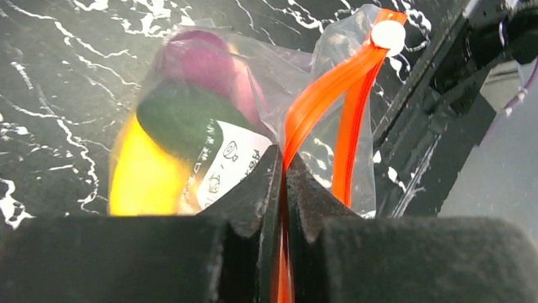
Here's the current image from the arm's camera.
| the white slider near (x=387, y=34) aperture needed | 17 millimeters. |
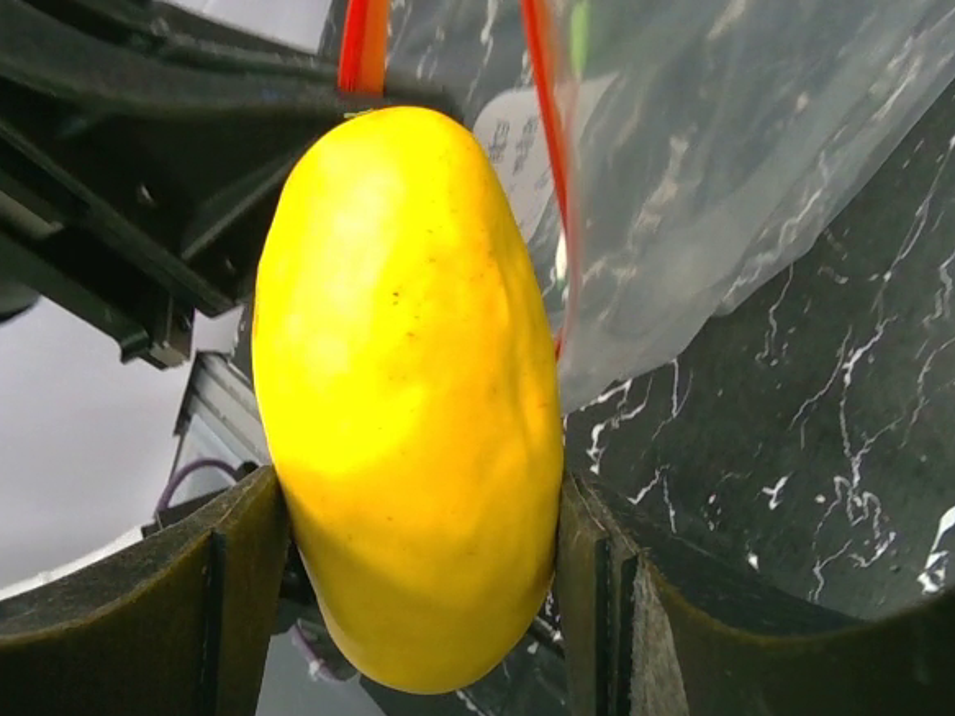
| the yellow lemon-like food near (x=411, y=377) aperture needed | 52 millimeters. |
